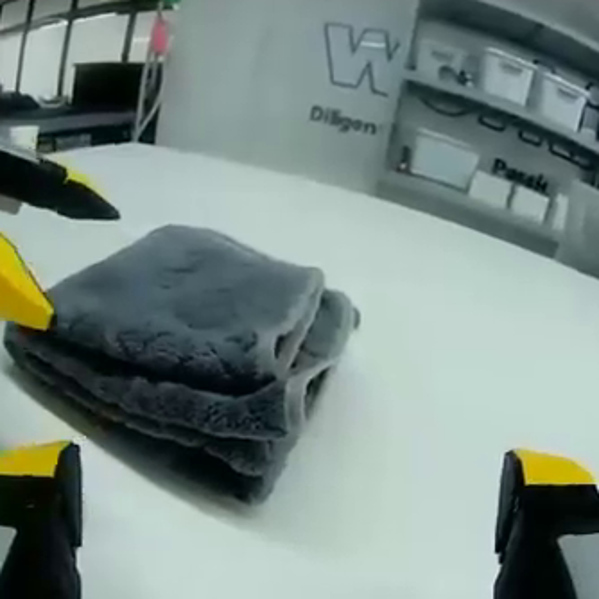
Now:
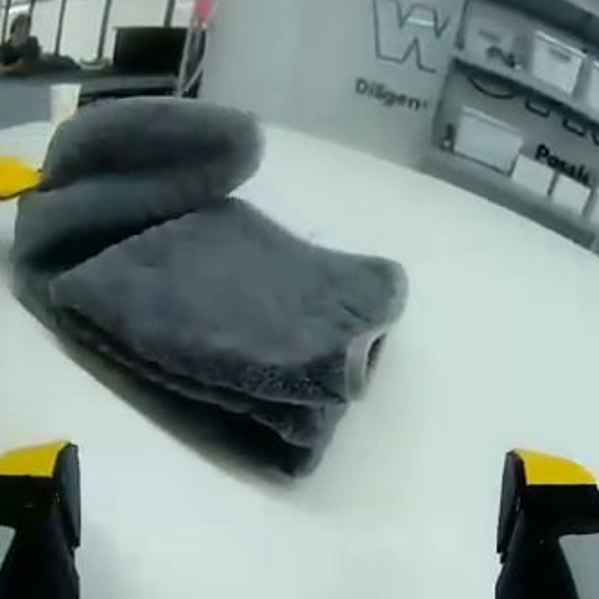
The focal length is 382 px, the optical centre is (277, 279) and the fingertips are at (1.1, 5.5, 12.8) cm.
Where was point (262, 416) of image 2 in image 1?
[214, 449]
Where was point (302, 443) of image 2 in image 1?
[252, 473]
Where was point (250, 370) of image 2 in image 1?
[197, 407]
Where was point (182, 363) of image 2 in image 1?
[138, 402]
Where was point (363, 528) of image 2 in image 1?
[322, 550]
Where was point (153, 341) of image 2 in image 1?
[111, 384]
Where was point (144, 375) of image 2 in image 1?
[105, 416]
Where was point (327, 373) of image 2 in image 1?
[267, 409]
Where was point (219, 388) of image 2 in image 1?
[173, 425]
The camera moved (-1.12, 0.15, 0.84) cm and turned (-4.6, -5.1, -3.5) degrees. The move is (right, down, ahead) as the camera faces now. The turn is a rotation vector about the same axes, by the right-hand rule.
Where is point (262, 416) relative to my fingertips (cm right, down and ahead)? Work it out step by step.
Match in image 1: (214, 449)
Lens distortion: too large to triangulate
Depth ≈ 14.8 cm
Right of the camera ≈ -0.6 cm
Down from the camera ≈ 5.6 cm
Offset = (right, down, depth) - fingertips = (-0.6, 5.6, 14.8) - (1.1, 5.5, 12.8) = (-1.7, 0.1, 2.0) cm
Would closing now pinch that exact spot? no
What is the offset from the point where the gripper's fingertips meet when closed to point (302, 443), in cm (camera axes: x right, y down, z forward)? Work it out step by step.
Match in image 1: (252, 473)
Lens distortion: too large to triangulate
Depth ≈ 14.9 cm
Right of the camera ≈ 1.0 cm
Down from the camera ≈ 6.9 cm
Offset = (right, down, depth) - fingertips = (1.0, 6.9, 14.9) - (1.1, 5.5, 12.8) = (-0.1, 1.4, 2.1) cm
Would closing now pinch that exact spot? no
